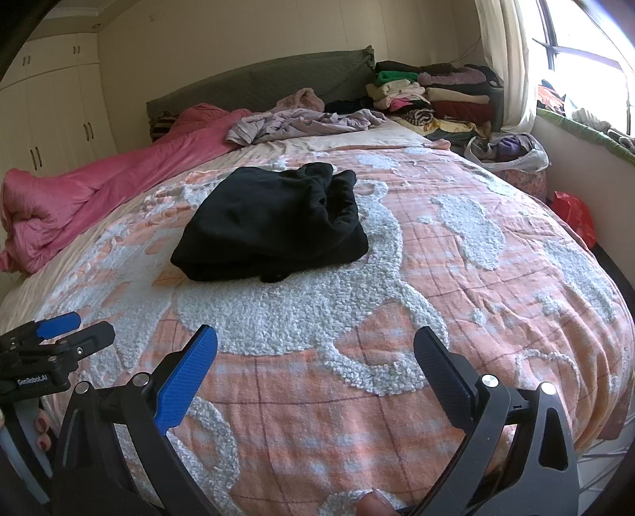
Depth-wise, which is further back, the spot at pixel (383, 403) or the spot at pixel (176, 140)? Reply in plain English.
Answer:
Of the spot at pixel (383, 403) and the spot at pixel (176, 140), the camera is farther from the spot at pixel (176, 140).
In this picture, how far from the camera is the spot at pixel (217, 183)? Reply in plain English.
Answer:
Along the camera's viewing axis, the spot at pixel (217, 183) is 54.1 centimeters out.
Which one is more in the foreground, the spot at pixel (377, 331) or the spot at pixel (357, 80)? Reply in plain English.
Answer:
Looking at the spot at pixel (377, 331) and the spot at pixel (357, 80), what sits nearer the lens is the spot at pixel (377, 331).
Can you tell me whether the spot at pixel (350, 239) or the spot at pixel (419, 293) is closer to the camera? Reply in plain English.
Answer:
In the comparison between the spot at pixel (350, 239) and the spot at pixel (419, 293), the closer to the camera is the spot at pixel (419, 293).
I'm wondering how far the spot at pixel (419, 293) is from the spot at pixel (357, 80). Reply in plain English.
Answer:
Between the spot at pixel (357, 80) and the spot at pixel (419, 293), the distance is 209.9 centimeters.
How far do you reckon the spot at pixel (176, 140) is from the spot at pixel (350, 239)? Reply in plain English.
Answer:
The direct distance between the spot at pixel (176, 140) and the spot at pixel (350, 239) works out to 110.9 centimeters.
